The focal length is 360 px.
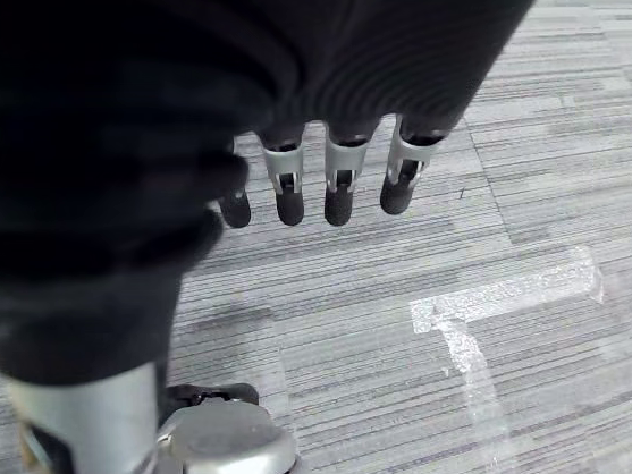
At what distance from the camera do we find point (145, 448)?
7.2 centimetres

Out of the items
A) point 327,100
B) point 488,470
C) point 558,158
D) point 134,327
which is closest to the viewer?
point 134,327

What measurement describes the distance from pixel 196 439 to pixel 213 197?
0.20 metres

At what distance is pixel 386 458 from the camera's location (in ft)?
1.65

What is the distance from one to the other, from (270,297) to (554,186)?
23.29 inches

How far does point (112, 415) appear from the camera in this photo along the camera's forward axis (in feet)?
0.19

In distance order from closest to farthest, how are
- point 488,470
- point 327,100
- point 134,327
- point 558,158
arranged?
point 134,327, point 327,100, point 488,470, point 558,158

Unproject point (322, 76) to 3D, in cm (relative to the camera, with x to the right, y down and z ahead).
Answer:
(0.1, -3.2, 7.4)

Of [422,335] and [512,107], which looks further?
[512,107]

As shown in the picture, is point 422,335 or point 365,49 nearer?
point 365,49

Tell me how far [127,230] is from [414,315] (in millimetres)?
591

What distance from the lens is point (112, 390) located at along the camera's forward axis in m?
0.06

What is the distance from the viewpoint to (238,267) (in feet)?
1.85

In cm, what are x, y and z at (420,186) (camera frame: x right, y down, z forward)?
(19.1, -9.2, 68.9)

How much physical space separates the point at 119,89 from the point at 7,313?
3.3 cm

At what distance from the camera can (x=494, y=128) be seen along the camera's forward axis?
2.512 feet

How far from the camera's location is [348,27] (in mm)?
63

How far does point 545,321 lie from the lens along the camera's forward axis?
63.0 cm

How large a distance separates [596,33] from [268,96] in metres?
1.16

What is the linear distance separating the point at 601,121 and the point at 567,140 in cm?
10.7

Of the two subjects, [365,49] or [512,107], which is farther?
[512,107]

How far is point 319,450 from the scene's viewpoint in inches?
19.13

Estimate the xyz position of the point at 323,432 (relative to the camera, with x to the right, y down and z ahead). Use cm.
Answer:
(1.1, 28.0, 50.0)
